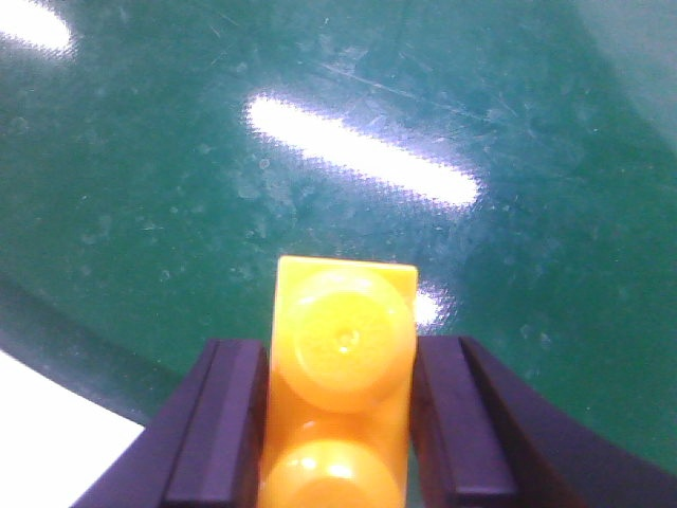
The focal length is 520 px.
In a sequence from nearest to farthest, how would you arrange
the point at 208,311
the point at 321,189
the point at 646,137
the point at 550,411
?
1. the point at 550,411
2. the point at 208,311
3. the point at 321,189
4. the point at 646,137

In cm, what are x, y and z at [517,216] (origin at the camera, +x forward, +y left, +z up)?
(36.4, -12.4, 1.4)

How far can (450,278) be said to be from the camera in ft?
1.113

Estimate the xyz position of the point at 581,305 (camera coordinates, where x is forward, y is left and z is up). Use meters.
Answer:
(0.340, -0.156, -0.044)

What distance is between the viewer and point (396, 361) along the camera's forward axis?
10.0cm

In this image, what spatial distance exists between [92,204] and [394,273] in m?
0.274

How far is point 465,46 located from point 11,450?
404 millimetres

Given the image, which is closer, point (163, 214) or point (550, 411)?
point (550, 411)

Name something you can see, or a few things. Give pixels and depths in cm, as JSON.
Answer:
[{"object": "yellow block", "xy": [341, 349], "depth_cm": 9.9}]

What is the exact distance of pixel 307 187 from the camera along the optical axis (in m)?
0.357

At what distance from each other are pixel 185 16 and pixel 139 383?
28.2 cm

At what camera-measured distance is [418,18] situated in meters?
0.438

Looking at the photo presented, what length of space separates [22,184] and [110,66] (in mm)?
108

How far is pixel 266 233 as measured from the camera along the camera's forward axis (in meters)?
0.338

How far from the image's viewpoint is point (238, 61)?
0.397 metres

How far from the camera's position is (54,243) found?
0.319 metres

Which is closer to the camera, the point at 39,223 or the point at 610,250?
the point at 39,223

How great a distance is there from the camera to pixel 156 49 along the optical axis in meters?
0.393
